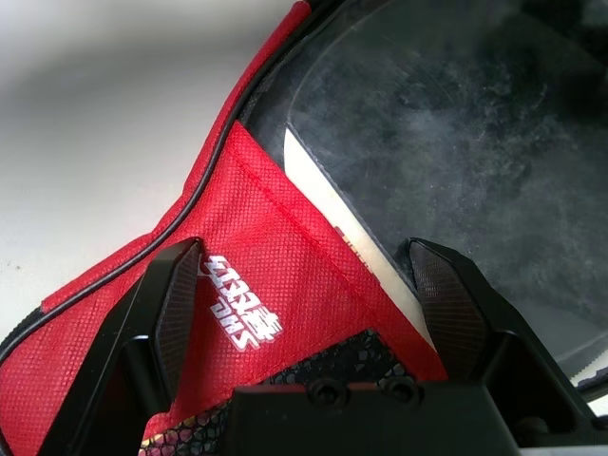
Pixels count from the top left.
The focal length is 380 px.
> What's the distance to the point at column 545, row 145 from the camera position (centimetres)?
approximately 14.1 cm
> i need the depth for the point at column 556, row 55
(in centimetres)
approximately 14.1 cm
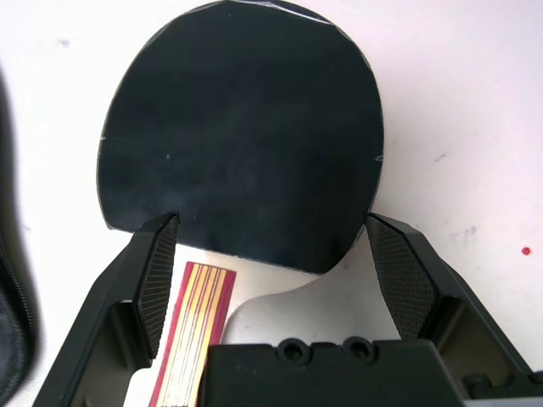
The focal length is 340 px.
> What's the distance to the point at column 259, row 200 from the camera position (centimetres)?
approximately 16.3 cm
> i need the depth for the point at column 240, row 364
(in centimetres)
approximately 6.1 cm
